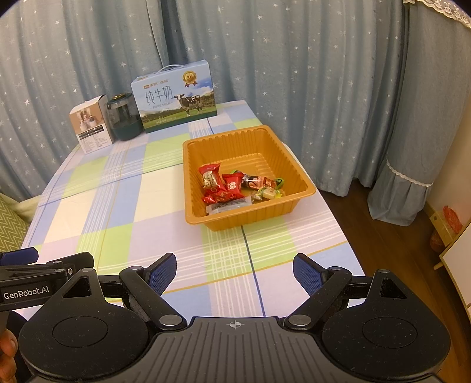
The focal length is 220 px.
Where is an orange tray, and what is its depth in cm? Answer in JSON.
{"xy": [252, 150], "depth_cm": 54.9}
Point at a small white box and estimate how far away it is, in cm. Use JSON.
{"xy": [89, 117], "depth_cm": 62.8}
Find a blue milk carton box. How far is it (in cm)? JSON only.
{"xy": [172, 96], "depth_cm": 67.6}
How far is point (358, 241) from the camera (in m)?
1.175
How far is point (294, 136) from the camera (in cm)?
118.2
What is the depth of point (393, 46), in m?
0.725
